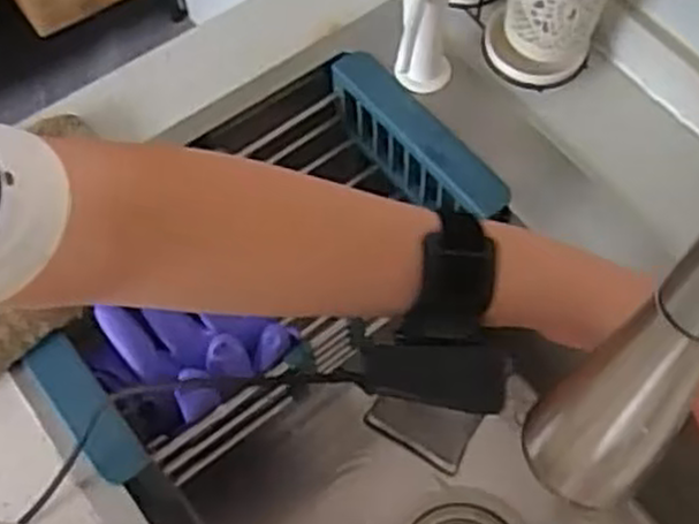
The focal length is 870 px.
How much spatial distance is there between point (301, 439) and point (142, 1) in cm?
111.5

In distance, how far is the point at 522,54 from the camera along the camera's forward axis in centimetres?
69.0

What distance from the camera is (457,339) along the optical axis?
0.42 meters

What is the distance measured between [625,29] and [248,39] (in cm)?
31.6

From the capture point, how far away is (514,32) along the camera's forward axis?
2.244ft

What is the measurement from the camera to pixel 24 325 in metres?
0.60

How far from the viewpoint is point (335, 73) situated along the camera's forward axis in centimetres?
72.9

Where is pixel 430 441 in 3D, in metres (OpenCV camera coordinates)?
(0.073, 0.161, 0.780)

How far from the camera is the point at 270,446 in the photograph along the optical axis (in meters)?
0.88

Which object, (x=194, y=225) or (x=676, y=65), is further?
(x=676, y=65)

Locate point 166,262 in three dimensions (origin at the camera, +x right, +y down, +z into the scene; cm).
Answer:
(-7.9, 0.0, 38.3)

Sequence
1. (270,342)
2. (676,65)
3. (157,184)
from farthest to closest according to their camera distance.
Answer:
(676,65)
(270,342)
(157,184)

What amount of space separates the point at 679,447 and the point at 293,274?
1.385ft

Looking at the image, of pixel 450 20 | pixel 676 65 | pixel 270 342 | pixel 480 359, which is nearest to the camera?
pixel 480 359

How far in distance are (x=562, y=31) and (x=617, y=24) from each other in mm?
69

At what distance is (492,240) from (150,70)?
461 millimetres

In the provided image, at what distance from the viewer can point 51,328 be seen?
605 mm

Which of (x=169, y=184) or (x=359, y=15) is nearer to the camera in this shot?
(x=169, y=184)

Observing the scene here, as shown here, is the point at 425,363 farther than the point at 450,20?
No

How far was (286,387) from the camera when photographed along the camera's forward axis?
651 mm

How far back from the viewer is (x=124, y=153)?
0.39 meters

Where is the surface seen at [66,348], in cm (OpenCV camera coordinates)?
(-19.6, 6.0, 61.8)

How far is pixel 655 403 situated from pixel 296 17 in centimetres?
55.9
